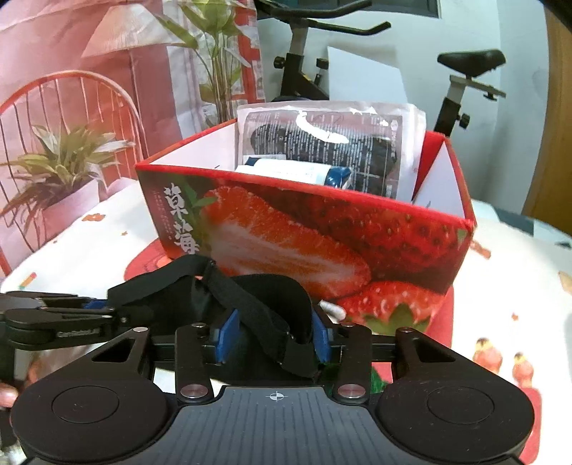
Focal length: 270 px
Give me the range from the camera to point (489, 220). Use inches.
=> 13 in
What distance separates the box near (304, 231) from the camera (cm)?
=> 19 cm
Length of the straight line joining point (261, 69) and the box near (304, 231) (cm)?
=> 85 cm
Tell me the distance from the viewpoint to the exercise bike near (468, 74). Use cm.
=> 51 cm
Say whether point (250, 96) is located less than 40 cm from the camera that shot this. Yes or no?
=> no
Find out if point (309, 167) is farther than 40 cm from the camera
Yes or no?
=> no
